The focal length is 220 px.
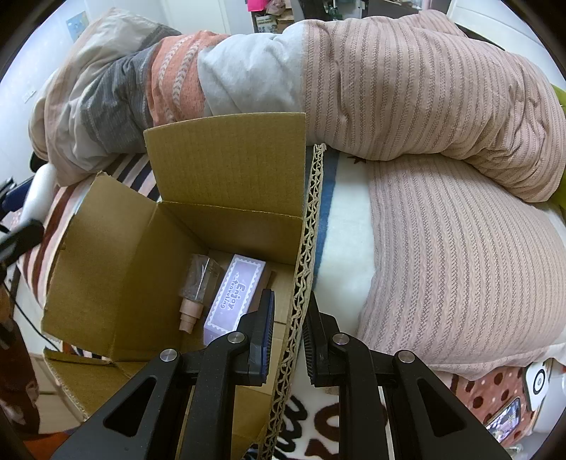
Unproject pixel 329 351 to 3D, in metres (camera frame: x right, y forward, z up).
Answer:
(0.018, 0.074, -0.041)

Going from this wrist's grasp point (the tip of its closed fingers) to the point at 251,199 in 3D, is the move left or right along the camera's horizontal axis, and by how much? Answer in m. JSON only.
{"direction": "left", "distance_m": 0.023}

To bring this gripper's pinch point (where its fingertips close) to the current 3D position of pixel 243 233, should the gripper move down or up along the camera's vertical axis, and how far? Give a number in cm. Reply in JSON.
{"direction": "up", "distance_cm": 4.4}

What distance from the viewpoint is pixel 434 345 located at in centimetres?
12.6

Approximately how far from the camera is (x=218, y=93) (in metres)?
0.216

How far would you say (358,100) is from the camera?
0.178 metres

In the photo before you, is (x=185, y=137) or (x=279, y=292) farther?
(x=279, y=292)

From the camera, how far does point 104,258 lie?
13.3cm

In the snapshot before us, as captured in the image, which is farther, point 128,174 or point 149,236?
point 128,174

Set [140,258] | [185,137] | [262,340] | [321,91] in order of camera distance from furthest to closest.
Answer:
[321,91] → [140,258] → [185,137] → [262,340]

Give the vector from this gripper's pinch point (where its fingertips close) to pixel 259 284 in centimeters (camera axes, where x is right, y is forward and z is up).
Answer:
(-2.4, 8.2, -0.6)

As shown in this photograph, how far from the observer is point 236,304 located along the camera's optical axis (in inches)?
7.71

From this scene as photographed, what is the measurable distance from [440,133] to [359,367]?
23.2 cm

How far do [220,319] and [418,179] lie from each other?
0.853 ft

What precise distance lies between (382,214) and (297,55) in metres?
0.200

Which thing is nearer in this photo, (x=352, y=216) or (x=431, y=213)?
(x=431, y=213)

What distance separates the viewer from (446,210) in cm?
17.0

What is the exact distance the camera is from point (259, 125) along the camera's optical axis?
0.365ft

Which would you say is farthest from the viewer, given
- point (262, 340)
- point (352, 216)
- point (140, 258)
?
point (352, 216)

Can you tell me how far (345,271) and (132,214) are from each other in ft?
0.716

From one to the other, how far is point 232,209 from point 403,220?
0.165 meters

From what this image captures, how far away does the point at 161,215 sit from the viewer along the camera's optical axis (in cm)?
18.0

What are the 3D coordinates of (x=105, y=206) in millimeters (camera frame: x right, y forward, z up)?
(-150, 138, 30)

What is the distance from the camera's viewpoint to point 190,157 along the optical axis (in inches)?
5.33

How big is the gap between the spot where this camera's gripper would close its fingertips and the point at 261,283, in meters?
0.090

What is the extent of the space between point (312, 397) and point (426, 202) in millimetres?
232

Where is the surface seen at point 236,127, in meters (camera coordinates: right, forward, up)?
(-0.028, 0.115, 0.068)
